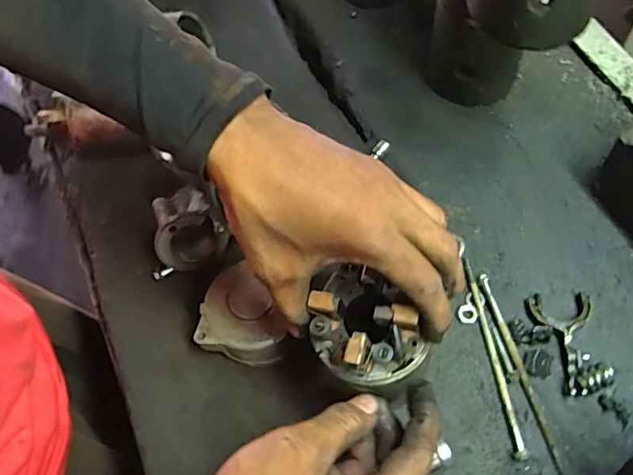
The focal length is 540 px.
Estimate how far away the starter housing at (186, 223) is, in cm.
44.6
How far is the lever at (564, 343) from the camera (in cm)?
42.4
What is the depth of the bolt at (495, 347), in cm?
42.5
